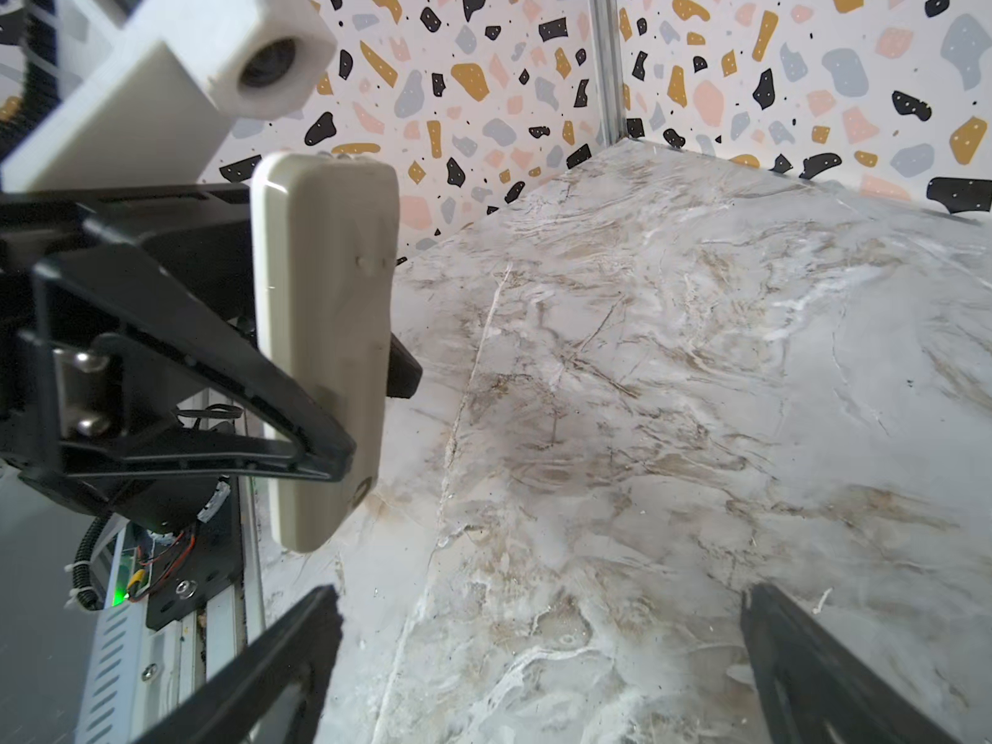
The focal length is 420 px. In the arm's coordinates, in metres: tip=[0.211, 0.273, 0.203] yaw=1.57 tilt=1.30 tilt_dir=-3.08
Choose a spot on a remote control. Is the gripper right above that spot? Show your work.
Remote control: at (321, 322)
Going straight down, the gripper lands: below the picture
Gap right in the picture ≈ -0.054 m
Gap up in the picture ≈ 0.062 m
Picture right, in the arm's axes = (cos(yaw), sin(yaw)) = (cos(1.57), sin(1.57)) = (0.001, 1.000)
Picture up, in the arm's axes = (-sin(yaw), cos(yaw)) = (-1.000, 0.001)
Move = gap right × picture right + gap up × picture up = -0.054 × (0.001, 1.000) + 0.062 × (-1.000, 0.001) = (-0.062, -0.054) m
Target = tip + move = (0.211, 0.273) + (-0.062, -0.054) = (0.149, 0.219) m
Distance to move = √((-0.062)² + (-0.054)²) = 0.082 m
Lined up (within 0.02 m)? 0.082 ≥ 0.02, so no
